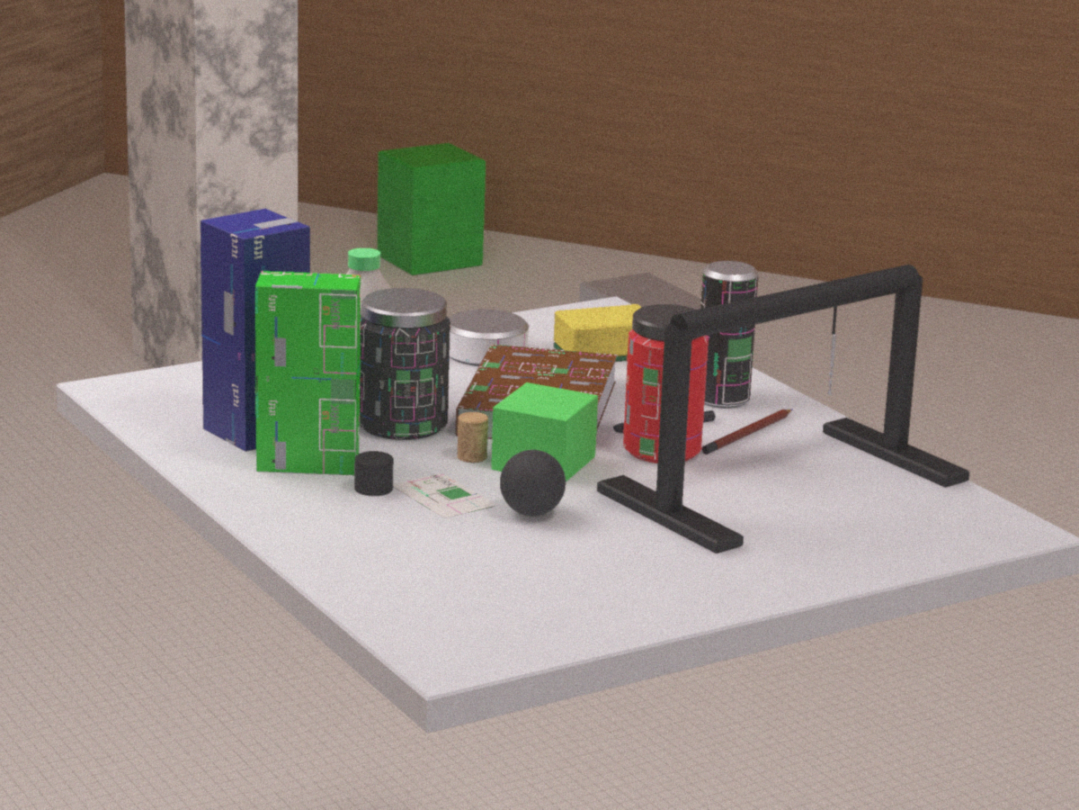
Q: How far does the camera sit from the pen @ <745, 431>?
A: 236cm
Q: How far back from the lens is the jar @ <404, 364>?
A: 230cm
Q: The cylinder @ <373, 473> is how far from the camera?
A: 219cm
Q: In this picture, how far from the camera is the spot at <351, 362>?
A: 221cm
